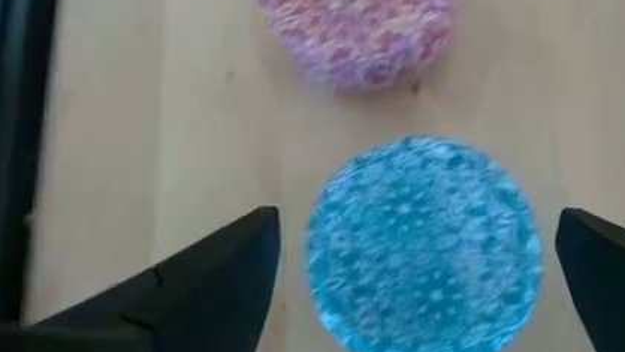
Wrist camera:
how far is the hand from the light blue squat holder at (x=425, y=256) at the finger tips 0.2 in
